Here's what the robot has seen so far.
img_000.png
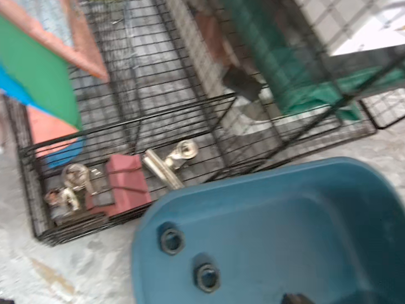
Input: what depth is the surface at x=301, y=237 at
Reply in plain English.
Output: Relative to the camera, the surface at x=301, y=237 sits at a depth of 30.4 cm.
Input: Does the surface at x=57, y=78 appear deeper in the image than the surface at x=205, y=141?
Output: No
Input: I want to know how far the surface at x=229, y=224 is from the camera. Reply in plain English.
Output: The range from the camera to the surface at x=229, y=224 is 28.2 cm.
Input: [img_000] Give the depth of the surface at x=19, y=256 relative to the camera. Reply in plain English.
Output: Judging by eye, the surface at x=19, y=256 is 21.0 cm from the camera.
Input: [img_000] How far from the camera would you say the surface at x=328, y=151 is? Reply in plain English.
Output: The distance between the lens and the surface at x=328, y=151 is 35.7 cm.
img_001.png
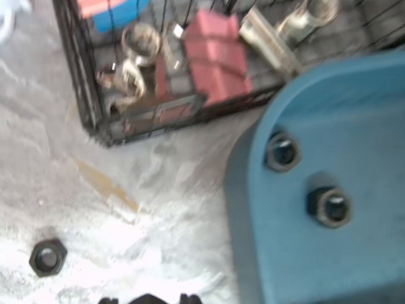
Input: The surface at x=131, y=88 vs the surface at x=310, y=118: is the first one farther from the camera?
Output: No
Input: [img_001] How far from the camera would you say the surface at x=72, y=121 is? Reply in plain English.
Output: Judging by eye, the surface at x=72, y=121 is 15.8 cm from the camera.
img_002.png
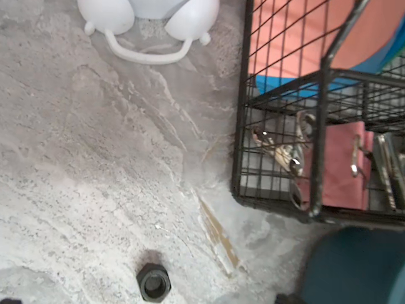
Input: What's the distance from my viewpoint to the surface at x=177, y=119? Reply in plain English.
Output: Measured from the camera, the surface at x=177, y=119 is 17.7 cm away.
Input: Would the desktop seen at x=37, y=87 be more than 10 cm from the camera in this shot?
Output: Yes
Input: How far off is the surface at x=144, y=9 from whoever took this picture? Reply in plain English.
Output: The z-distance from the camera to the surface at x=144, y=9 is 15.6 cm.
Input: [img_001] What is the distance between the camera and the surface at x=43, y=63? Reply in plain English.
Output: Along the camera's viewing axis, the surface at x=43, y=63 is 15.5 cm out.
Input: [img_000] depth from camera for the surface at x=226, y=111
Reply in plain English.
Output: Relative to the camera, the surface at x=226, y=111 sits at a depth of 26.1 cm.
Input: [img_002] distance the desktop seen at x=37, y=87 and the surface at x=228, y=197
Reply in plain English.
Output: A straight line from the desktop seen at x=37, y=87 to the surface at x=228, y=197 would be 13.3 cm long.
